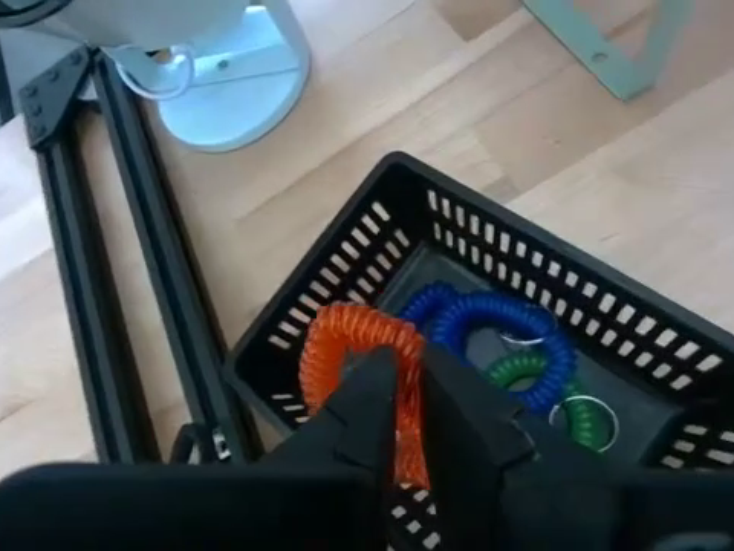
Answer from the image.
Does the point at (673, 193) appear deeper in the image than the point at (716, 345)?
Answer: Yep.
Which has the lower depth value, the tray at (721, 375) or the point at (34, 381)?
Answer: The tray at (721, 375).
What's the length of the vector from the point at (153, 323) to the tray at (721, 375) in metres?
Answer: 0.260 meters.
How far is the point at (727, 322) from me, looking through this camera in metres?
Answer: 0.193 meters.
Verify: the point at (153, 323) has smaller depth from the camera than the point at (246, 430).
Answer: Nope.
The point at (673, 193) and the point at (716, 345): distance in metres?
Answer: 0.092 meters.
